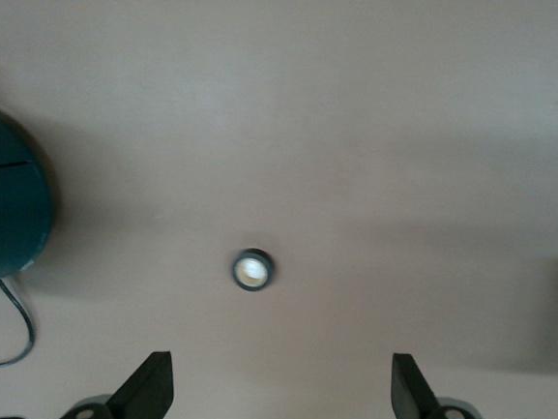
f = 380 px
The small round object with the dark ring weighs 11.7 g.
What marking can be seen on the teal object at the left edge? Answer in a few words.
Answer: A thin dark line
Report the horizontal and vertical correction that brings the gripper in line with the large dark teal drum at (14, 208). Measure in m. Answer in JSON. Count right and up as positive.
Answer: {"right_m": -0.321, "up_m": 0.071}
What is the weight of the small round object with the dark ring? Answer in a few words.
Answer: 11.7 g
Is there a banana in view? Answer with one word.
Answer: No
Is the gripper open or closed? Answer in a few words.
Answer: It is open
State whether the tan core at (252, 270) appears left or right of the gripper. Answer in JSON.
Answer: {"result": "left"}
